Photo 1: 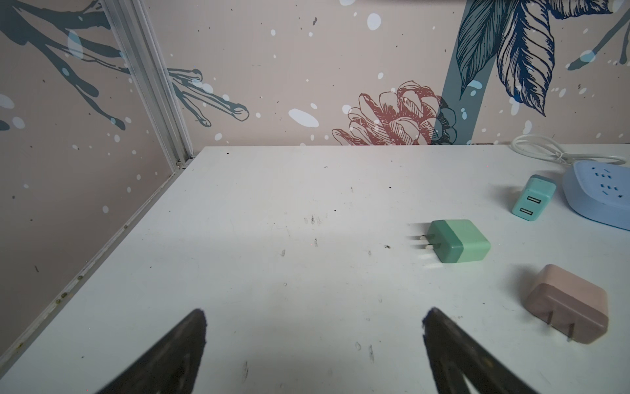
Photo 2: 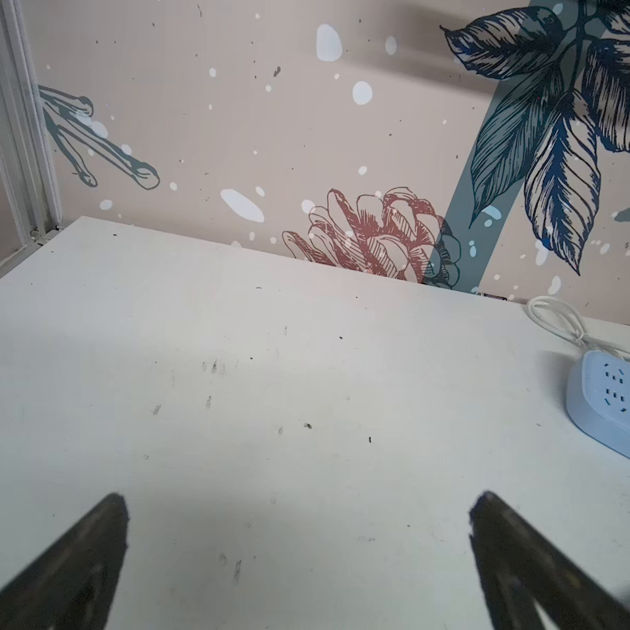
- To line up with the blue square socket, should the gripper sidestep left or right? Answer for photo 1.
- right
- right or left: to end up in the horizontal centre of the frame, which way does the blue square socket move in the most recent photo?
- left
